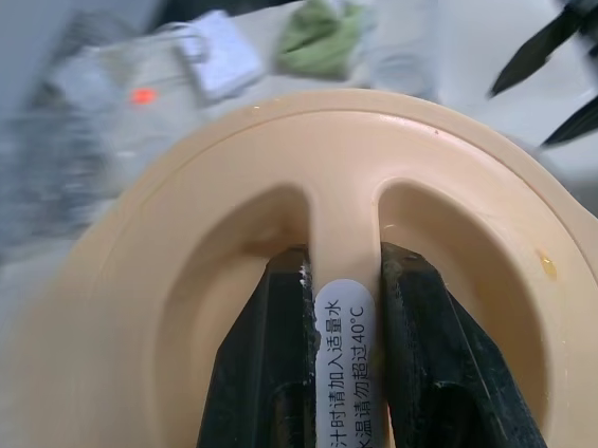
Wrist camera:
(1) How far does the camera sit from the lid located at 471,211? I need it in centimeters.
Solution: Approximately 9.8 centimeters
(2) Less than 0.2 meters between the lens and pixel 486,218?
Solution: Yes
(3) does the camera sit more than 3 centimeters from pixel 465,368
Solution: Yes
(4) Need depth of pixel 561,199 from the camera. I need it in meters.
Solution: Approximately 0.103 meters
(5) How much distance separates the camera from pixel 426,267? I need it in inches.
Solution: Approximately 3.2 inches
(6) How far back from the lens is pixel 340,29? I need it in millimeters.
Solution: Approximately 575 millimeters
